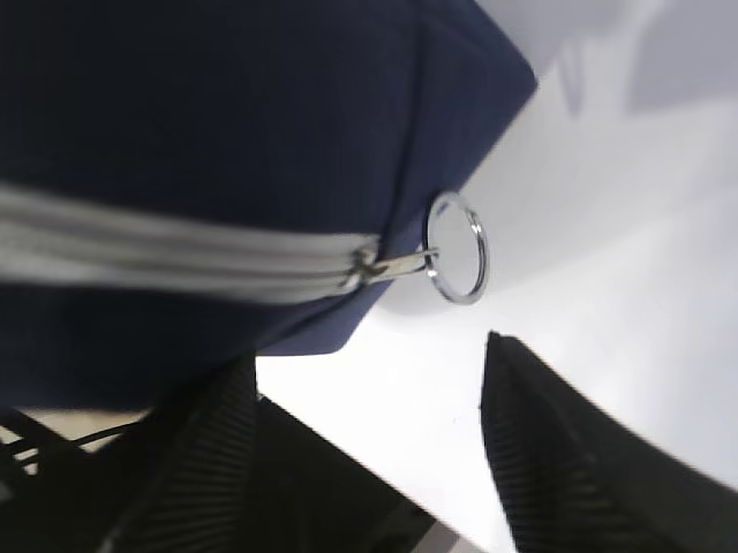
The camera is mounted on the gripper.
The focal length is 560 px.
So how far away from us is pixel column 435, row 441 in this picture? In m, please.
0.249 m

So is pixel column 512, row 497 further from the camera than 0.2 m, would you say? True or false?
false

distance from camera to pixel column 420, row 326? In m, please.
0.245 m

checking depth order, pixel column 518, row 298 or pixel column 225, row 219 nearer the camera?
pixel column 225, row 219

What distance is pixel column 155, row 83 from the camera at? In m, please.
0.077 m

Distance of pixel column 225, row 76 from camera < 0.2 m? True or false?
true

